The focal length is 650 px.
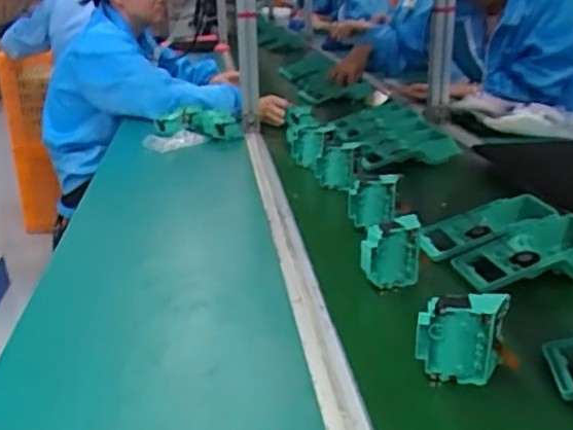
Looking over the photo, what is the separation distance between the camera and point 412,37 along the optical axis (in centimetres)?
225.8

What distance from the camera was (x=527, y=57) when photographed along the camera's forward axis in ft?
6.404

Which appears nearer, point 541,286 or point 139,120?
point 541,286

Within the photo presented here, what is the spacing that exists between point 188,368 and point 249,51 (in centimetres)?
98.7

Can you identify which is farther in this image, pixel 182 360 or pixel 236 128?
pixel 236 128

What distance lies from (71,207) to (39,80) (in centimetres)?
96.3

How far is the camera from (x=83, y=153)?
173.1 centimetres

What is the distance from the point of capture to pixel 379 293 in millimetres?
783

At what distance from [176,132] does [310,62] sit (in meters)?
1.079

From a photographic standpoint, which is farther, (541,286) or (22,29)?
(22,29)

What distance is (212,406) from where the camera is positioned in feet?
1.794

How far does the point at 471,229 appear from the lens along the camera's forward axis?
876mm

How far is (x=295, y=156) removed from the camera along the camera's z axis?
126.1 cm

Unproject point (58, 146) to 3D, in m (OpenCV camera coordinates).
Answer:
(-0.627, -0.188, 1.771)

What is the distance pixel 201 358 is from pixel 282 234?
0.325 m

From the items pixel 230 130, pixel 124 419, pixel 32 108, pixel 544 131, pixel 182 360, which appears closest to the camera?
pixel 124 419

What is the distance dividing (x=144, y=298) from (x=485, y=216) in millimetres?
488

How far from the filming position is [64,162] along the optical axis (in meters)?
1.771

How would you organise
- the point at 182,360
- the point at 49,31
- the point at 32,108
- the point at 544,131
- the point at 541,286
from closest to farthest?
the point at 182,360 → the point at 541,286 → the point at 544,131 → the point at 49,31 → the point at 32,108

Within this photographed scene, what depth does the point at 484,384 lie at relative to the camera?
0.601m

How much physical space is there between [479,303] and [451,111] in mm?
1098

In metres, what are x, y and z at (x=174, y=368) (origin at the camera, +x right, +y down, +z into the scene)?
(-0.104, 0.143, 0.602)

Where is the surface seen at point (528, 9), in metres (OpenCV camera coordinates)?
(0.697, -0.593, 1.921)
